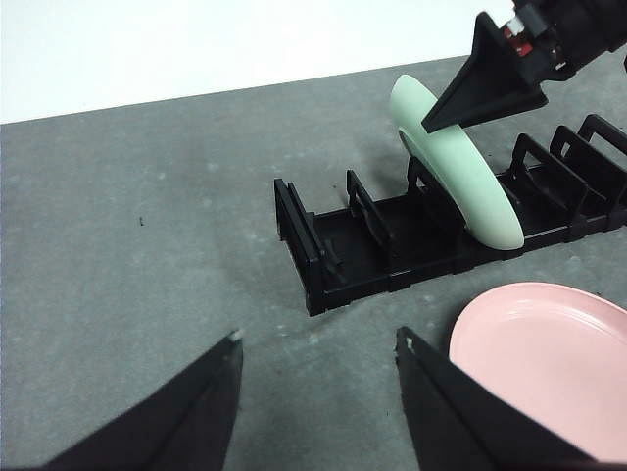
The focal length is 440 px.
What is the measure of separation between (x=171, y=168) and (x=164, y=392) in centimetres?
53.7

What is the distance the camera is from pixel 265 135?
640mm

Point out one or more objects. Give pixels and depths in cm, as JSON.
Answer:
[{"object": "pink plate", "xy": [549, 339], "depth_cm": 40.1}, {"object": "rack", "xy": [392, 240], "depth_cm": 41.0}]

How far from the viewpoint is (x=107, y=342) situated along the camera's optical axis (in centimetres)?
40.3

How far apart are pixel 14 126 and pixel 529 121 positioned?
2.507 ft

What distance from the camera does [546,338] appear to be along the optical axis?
15.83 inches

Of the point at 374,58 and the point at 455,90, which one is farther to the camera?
the point at 374,58

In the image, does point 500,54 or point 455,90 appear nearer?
point 500,54

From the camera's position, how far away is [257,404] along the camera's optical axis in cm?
36.5

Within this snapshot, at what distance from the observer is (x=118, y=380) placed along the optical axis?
0.379 meters

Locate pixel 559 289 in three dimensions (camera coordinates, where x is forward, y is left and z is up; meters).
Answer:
(0.414, -0.221, -0.050)

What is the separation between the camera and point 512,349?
39.3 centimetres

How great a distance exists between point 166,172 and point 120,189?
0.059m

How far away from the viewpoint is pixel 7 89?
63.3 centimetres

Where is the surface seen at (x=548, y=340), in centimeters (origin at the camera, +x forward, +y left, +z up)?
(40.0, -20.3, -9.4)

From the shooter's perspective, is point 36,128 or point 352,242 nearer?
point 352,242

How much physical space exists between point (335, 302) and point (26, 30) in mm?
554

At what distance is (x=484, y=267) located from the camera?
470mm
